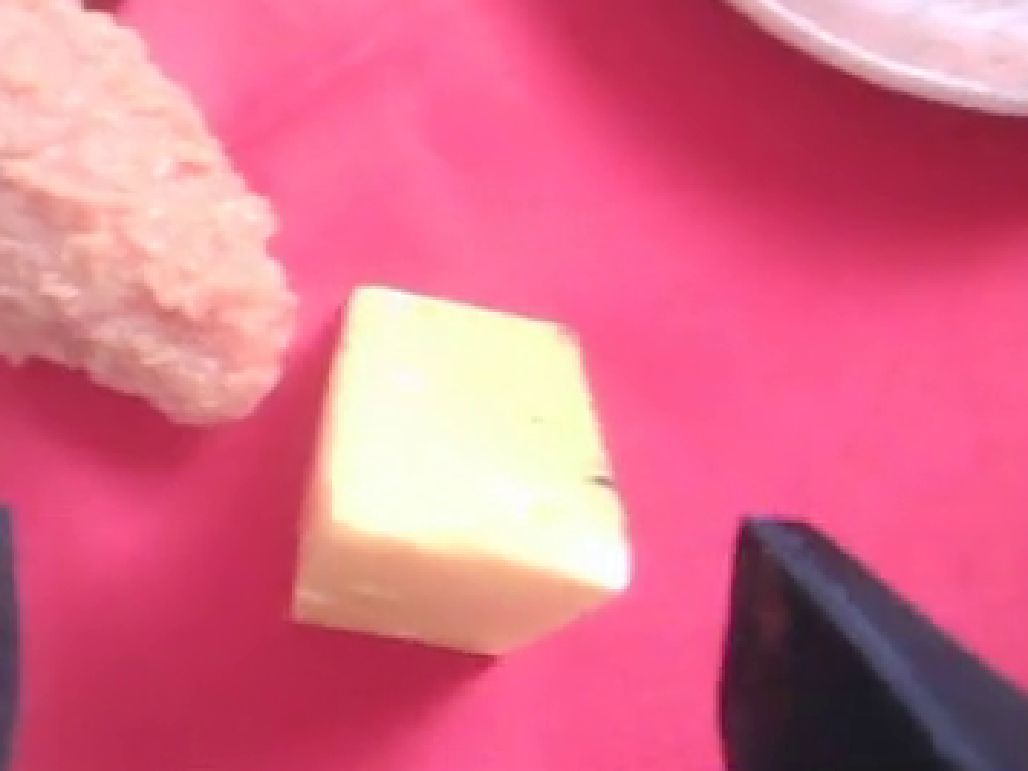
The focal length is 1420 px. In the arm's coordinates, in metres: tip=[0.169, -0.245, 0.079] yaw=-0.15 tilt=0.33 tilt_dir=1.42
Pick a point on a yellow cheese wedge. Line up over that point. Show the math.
Yellow cheese wedge: pixel (466, 529)
Spot straight below the gripper: (388, 523)
Error right in the image ≈ 0.008 m
Error up in the image ≈ -0.001 m
Image right, in the arm's axes = (cos(yaw), sin(yaw)) = (cos(-0.15), sin(-0.15)) = (0.989, -0.149)
Image up, in the arm's axes = (-sin(yaw), cos(yaw)) = (0.149, 0.989)
Move = error right × image right + error up × image up = 0.008 × (0.989, -0.149) + (-0.001) × (0.149, 0.989) = (0.008, -0.002) m
New position = tip + move = (0.169, -0.245) + (0.008, -0.002) = (0.177, -0.247) m
Distance to move = √(0.008² + (-0.002)²) = 0.008 m
Lined up to begin with (within 0.02 m)? 0.008 < 0.02, so yes
